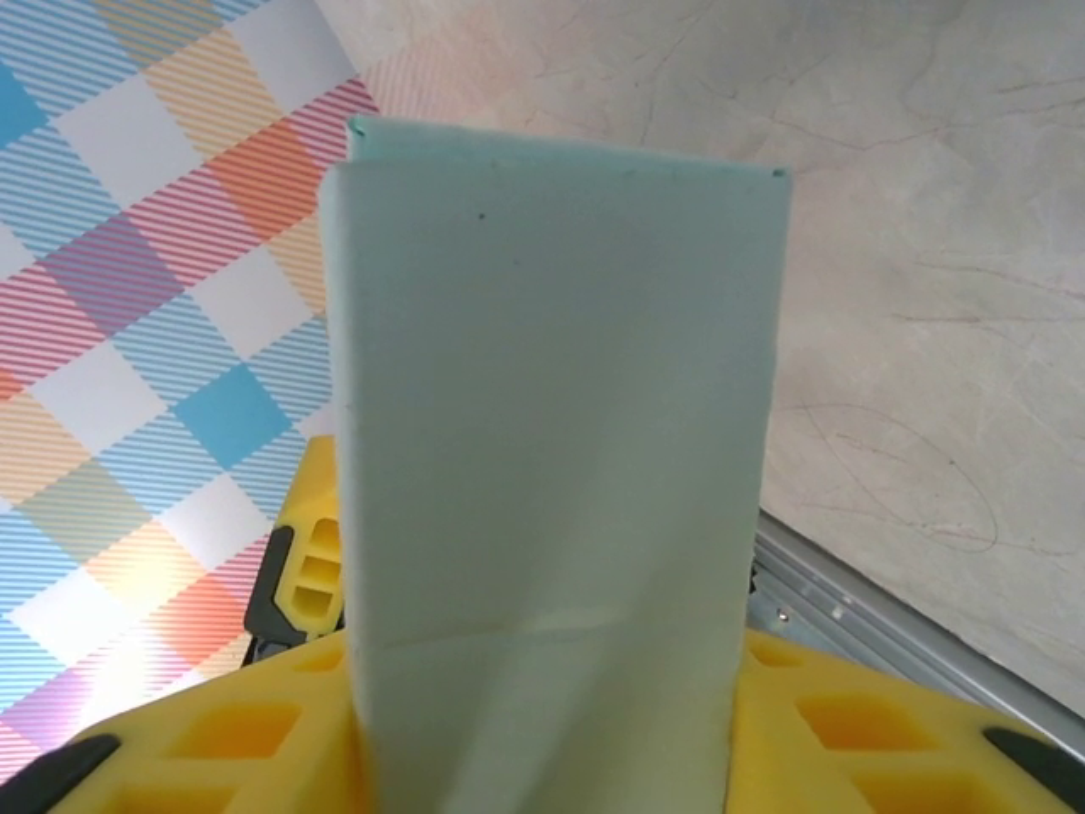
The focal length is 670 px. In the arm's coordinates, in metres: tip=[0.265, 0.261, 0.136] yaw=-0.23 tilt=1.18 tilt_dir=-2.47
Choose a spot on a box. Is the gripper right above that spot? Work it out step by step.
Box: at (551, 426)
Where the gripper would land: right of the image
Offset right in the image ~ -0.019 m
Offset up in the image ~ 0.037 m
Image right, in the arm's axes = (cos(yaw), sin(yaw)) = (cos(-0.23), sin(-0.23)) = (0.974, -0.228)
Image up, in the arm's axes = (-sin(yaw), cos(yaw)) = (0.228, 0.974)
Move = offset right * image right + offset up * image up = -0.019 * (0.974, -0.228) + 0.037 * (0.228, 0.974) = (-0.010, 0.040) m
Goal = tip + move = (0.265, 0.261) + (-0.010, 0.040) = (0.255, 0.301) m
Length of the move = sqrt((-0.010)**2 + 0.040**2) = 0.041 m
Lined up (within 0.02 m)? 0.041 >= 0.02, so no
